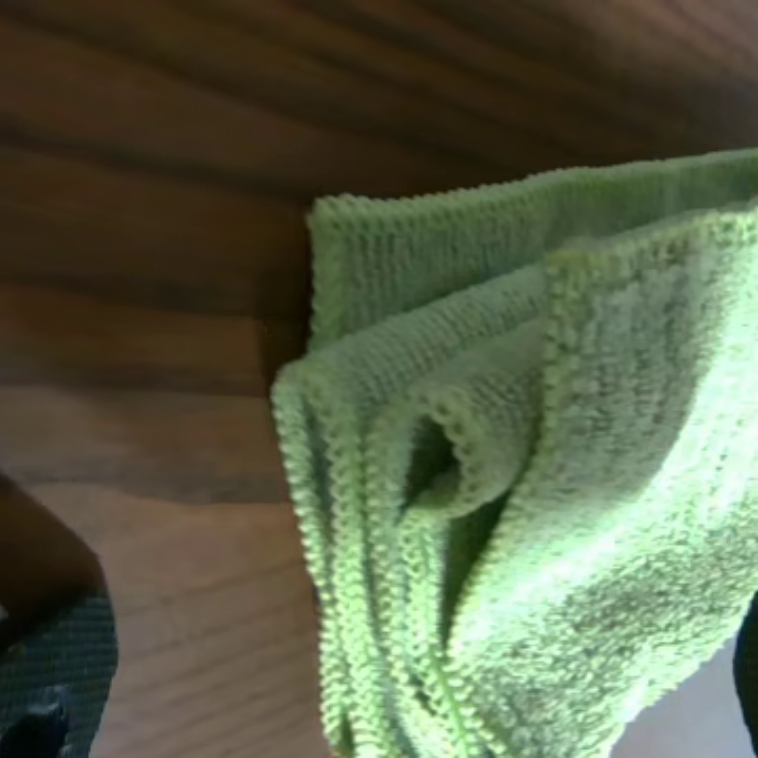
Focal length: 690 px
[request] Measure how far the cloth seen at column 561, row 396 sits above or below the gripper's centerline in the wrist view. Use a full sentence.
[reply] Relative to where the jaws point in the wrist view, the cloth seen at column 561, row 396 is 27 mm up.
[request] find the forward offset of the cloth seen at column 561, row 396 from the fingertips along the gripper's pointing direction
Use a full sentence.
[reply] The axial distance from the jaws to the cloth seen at column 561, row 396 is 15 mm.
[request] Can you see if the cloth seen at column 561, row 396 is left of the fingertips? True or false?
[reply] False.
